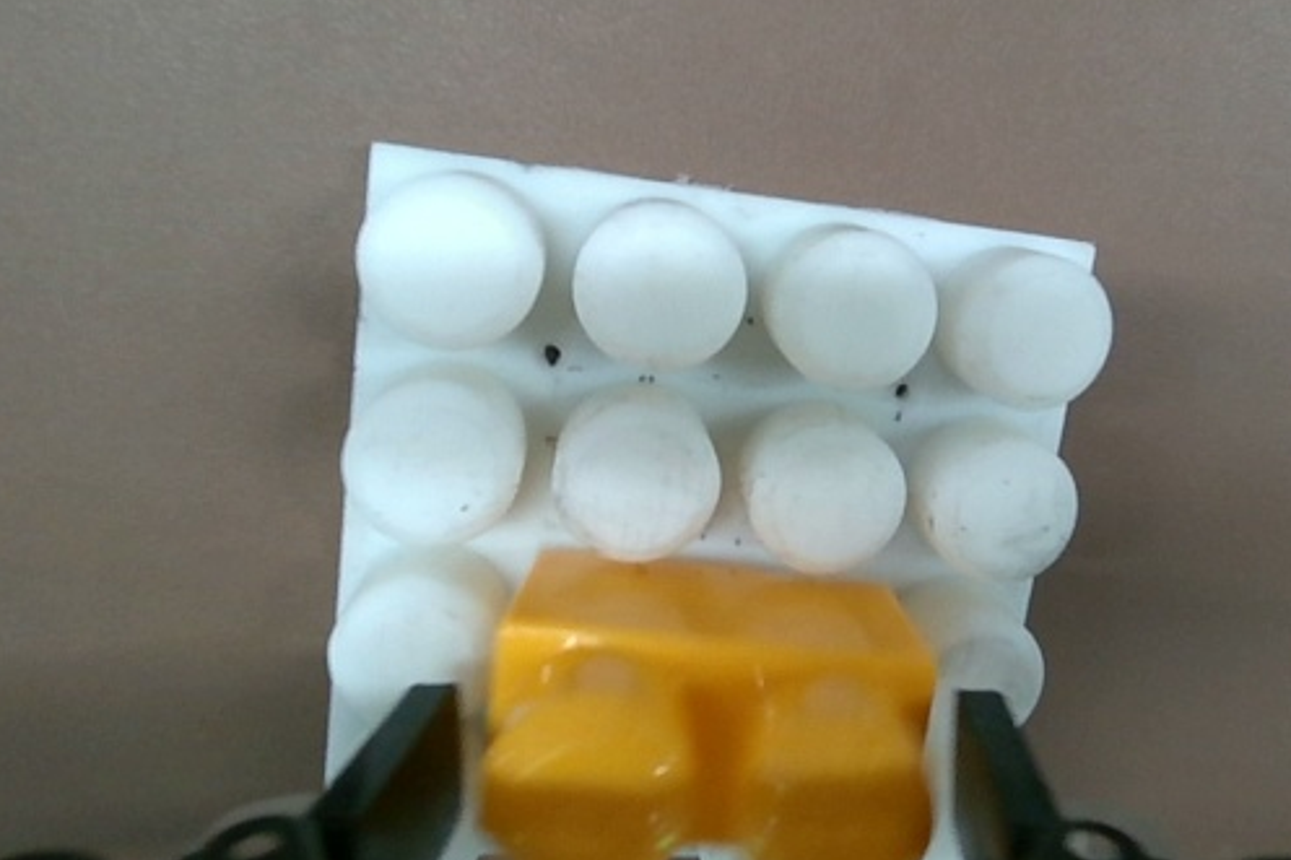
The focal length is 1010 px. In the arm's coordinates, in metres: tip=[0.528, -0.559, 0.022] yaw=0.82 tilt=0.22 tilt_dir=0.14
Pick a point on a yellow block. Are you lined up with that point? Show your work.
Yellow block: pixel (679, 702)
Where the gripper would land: (708, 724)
Offset right in the image ≈ -0.006 m
Offset up in the image ≈ 0.016 m
Image right, in the arm's axes = (cos(yaw), sin(yaw)) = (cos(0.82), sin(0.82)) = (0.682, 0.731)
Image up, in the arm's axes = (-sin(yaw), cos(yaw)) = (-0.731, 0.682)
Move = offset right * image right + offset up * image up = -0.006 * (0.682, 0.731) + 0.016 * (-0.731, 0.682) = (-0.016, 0.007) m
Goal = tip + move = (0.528, -0.559) + (-0.016, 0.007) = (0.512, -0.552) m
Distance to move = sqrt((-0.016)^2 + 0.007^2) = 0.017 m
Lined up (within 0.02 m)? 0.017 < 0.02, so yes
